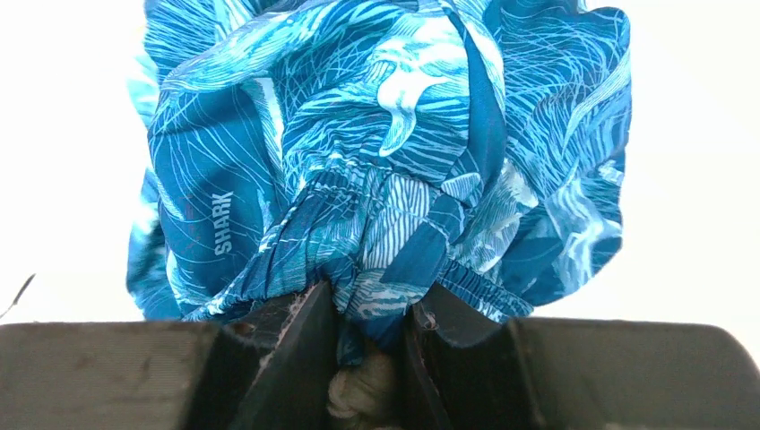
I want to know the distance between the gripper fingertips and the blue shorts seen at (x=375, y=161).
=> Looks like 6.6 centimeters.
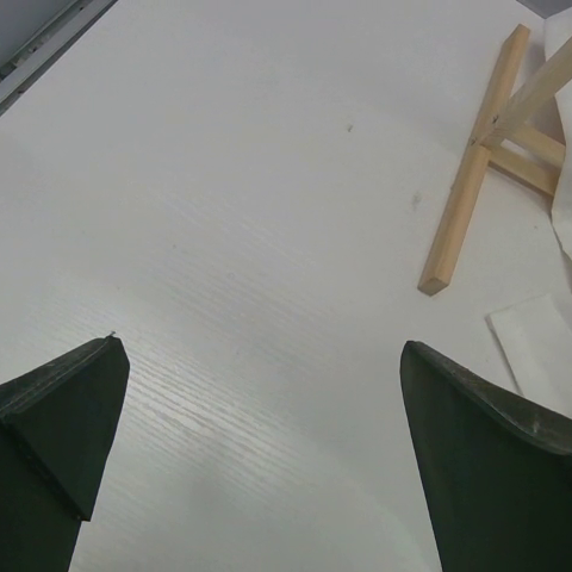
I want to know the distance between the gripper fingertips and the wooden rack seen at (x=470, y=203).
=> Looks like 27.6 centimeters.
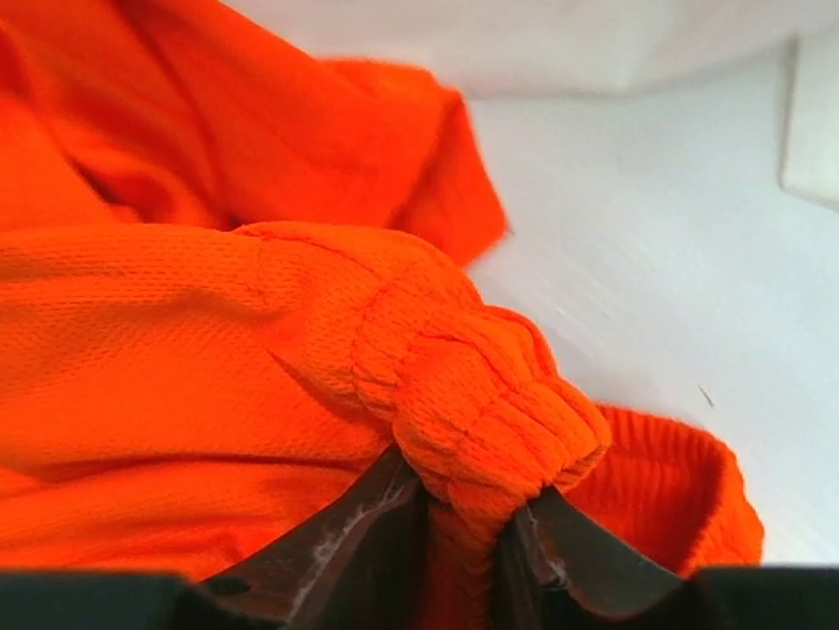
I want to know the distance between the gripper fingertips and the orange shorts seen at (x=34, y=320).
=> Looks like 9.2 centimeters.
